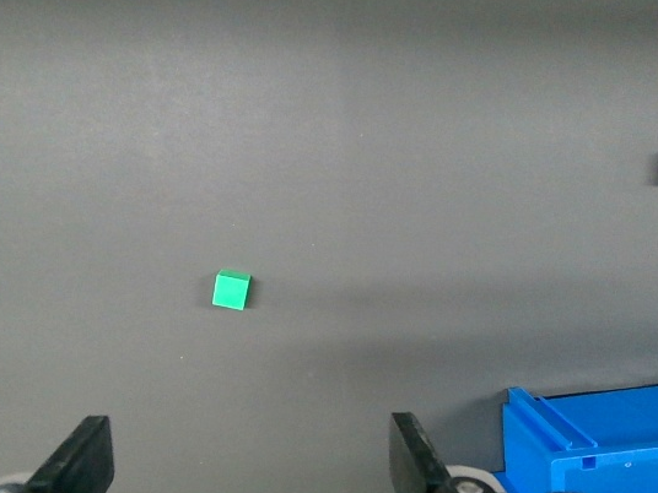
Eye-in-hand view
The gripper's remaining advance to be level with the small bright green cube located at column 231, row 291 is sixteen inches.
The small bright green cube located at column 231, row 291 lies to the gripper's left.
